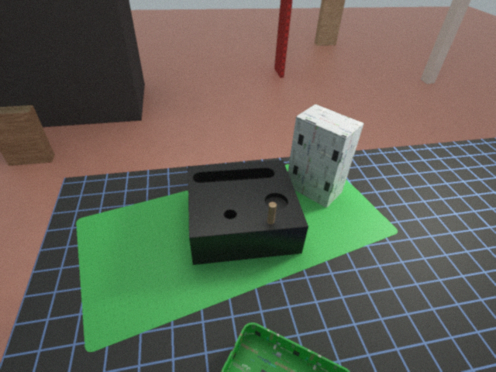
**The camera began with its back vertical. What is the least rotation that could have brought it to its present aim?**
42 deg

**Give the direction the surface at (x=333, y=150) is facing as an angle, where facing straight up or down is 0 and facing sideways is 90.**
90 deg

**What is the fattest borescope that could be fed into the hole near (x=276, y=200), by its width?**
1.4 inches

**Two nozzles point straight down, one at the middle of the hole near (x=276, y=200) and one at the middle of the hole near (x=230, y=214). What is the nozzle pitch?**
3.0 inches

